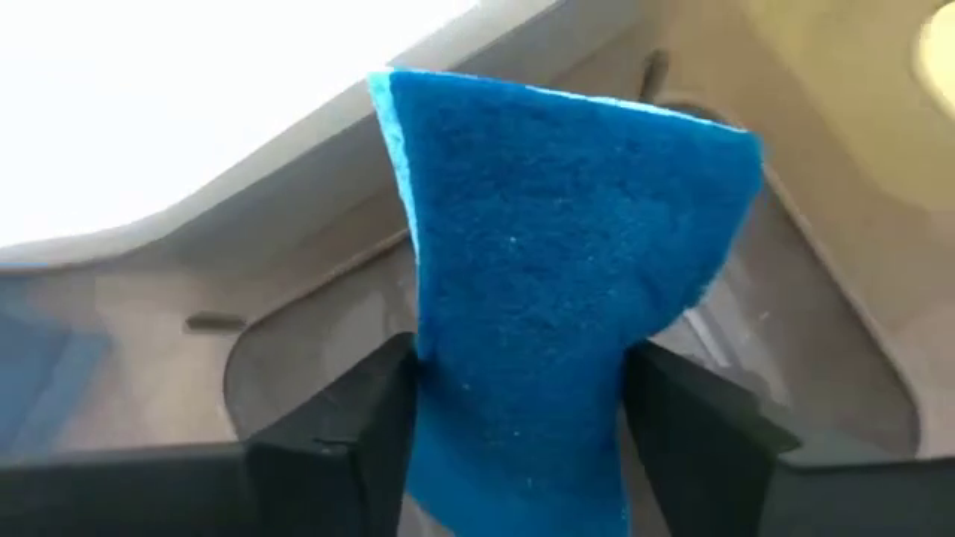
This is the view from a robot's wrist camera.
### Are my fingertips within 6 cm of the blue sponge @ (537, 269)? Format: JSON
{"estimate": true}

